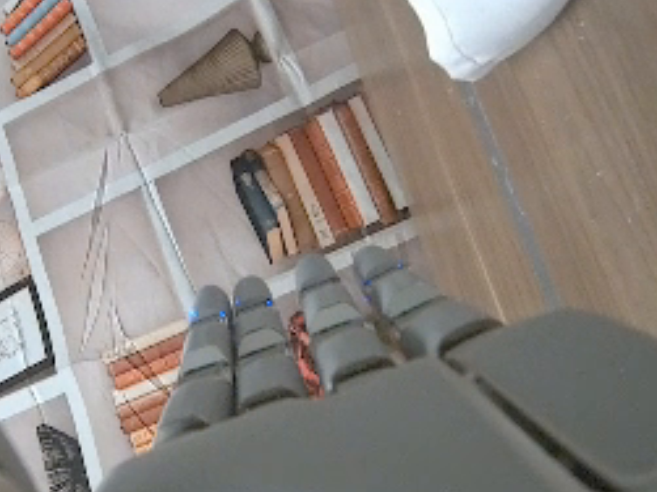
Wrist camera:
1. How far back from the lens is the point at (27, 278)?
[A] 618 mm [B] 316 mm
[A] 618 mm
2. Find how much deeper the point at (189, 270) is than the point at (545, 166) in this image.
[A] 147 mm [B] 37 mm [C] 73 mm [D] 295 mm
[D] 295 mm
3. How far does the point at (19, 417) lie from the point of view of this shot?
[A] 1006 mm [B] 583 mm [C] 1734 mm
[B] 583 mm
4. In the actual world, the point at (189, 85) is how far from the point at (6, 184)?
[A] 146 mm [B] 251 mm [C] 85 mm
[B] 251 mm
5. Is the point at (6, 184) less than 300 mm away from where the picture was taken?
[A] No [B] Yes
[A] No
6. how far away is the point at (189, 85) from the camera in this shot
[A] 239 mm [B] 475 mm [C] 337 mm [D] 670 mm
[D] 670 mm
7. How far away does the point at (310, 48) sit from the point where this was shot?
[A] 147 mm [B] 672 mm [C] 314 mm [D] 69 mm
[B] 672 mm
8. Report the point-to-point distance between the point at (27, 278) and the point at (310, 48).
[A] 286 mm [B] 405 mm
[B] 405 mm
